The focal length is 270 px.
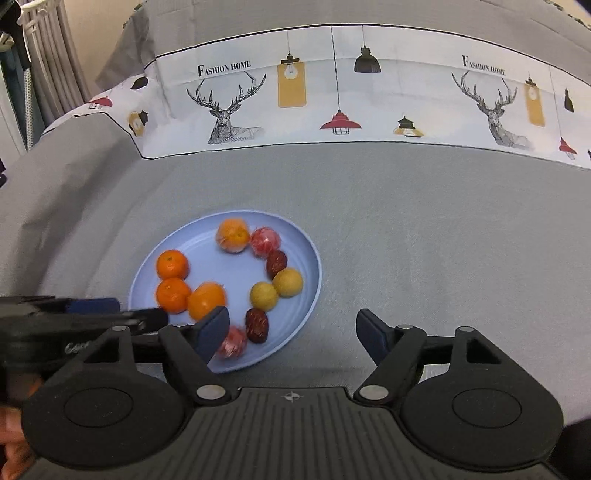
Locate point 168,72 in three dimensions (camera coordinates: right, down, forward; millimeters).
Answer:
(-311, -430, 533)

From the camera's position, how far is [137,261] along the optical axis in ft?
1.073

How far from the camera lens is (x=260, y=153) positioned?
48.7 centimetres

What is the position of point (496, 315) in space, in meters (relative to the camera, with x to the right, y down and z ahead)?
(0.203, 0.069, 0.216)

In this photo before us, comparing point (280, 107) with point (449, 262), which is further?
point (280, 107)

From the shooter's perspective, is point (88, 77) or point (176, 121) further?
point (88, 77)

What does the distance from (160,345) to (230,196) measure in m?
0.345

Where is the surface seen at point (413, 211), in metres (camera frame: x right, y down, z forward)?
(0.156, -0.046, 0.334)

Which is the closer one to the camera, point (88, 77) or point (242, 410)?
point (242, 410)

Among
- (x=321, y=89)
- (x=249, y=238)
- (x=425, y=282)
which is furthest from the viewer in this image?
(x=321, y=89)

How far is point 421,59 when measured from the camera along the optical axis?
0.458m

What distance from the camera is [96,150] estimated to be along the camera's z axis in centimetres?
39.4

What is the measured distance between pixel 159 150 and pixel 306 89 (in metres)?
0.353

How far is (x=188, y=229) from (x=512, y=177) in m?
0.532

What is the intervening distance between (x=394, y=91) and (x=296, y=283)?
19.15 inches

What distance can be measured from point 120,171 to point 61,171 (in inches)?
5.92

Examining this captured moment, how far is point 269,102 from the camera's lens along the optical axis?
1.798 feet

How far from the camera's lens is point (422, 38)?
0.435 metres

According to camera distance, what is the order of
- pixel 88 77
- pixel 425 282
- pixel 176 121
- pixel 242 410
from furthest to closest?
pixel 88 77 > pixel 176 121 > pixel 425 282 > pixel 242 410

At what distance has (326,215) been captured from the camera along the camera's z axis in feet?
1.144

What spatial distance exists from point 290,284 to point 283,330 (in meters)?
0.044

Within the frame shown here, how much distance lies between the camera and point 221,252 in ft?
1.057

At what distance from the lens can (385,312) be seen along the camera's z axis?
24.3 centimetres
